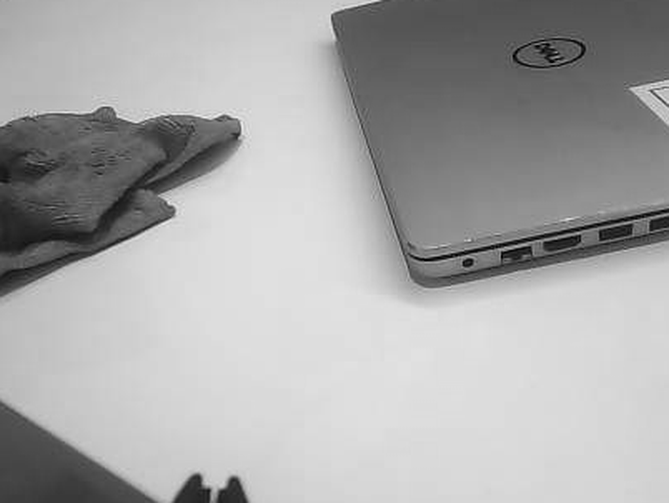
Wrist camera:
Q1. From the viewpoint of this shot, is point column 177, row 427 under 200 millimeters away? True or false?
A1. false

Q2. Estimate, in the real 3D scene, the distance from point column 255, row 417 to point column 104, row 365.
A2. It comes to 83 millimeters.

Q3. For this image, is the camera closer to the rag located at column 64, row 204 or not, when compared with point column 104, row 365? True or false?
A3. false

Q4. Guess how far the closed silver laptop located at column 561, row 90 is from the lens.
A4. Somewhere near 411 millimeters.

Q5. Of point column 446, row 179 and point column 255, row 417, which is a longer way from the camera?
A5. Point column 446, row 179 is the more distant one.

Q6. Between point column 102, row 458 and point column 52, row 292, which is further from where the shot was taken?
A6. Probably point column 52, row 292.

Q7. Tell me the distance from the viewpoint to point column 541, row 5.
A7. 511 millimeters.

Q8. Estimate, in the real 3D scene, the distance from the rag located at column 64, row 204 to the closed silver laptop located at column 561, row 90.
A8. Estimated: 276 millimeters.

